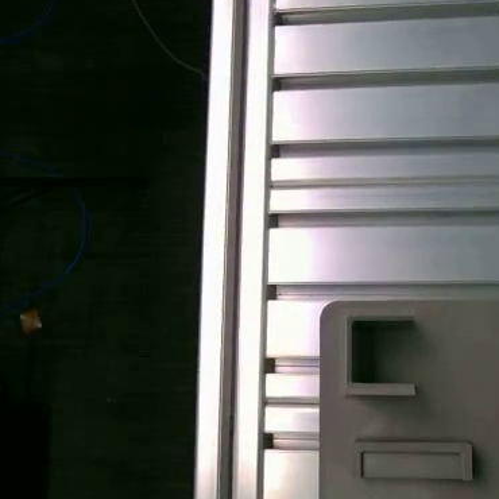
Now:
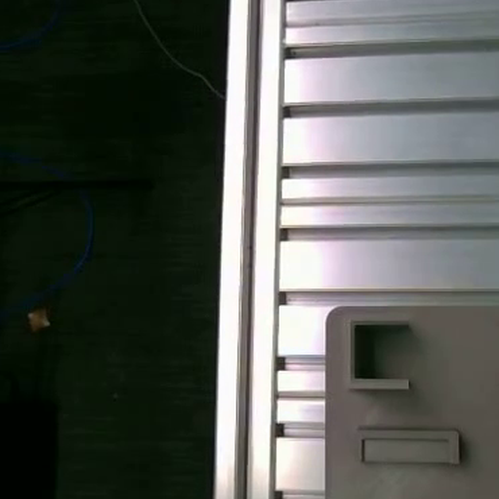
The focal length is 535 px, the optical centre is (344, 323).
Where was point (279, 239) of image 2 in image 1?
[268, 225]
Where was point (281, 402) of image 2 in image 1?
[270, 409]
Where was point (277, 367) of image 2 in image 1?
[265, 369]
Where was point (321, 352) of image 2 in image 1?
[315, 353]
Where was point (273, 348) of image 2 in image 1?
[261, 347]
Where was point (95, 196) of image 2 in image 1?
[89, 194]
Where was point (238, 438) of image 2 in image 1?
[220, 451]
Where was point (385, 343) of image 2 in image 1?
[386, 342]
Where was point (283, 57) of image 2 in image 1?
[273, 23]
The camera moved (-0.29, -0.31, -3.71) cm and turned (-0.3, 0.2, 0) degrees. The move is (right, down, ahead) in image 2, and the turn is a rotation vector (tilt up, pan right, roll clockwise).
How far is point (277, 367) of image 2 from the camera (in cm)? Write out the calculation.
In image 1: (265, 369)
Lens distortion: small
Corrected for the turn = (265, 369) rotated by (0.3, -0.2, 0) degrees = (263, 366)
Disparity in x = 263 - 277 = -14 px
Pixels from centre = 263 - 344 = -81 px
Depth = (focal length * move right - pixels from centre * move ahead) / disparity = (535 * (-0.29) - (-81) * (-3.71)) / (-14) = (-155.15 - 300.51) / (-14) = -455.66 / (-14) = 32.5 cm
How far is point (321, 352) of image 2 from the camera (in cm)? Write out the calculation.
In image 1: (315, 353)
Lens distortion: small
Corrected for the turn = (315, 353) rotated by (0.3, -0.2, 0) degrees = (313, 350)
Disparity in x = 313 - 321 = -8 px, too small to triangulate
Depth ~ 32.1 cm
